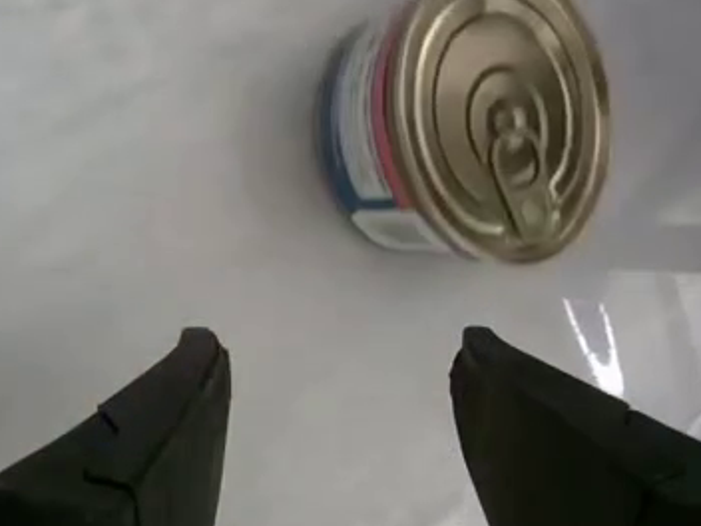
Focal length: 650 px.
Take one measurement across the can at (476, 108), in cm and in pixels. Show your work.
Real size ≈ 8.5 cm
Endpoints: (321, 108), (608, 108)
Size in pixels = 608 - 321 = 287 px
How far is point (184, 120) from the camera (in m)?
0.174
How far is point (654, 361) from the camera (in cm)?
28.9
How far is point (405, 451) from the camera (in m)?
0.215
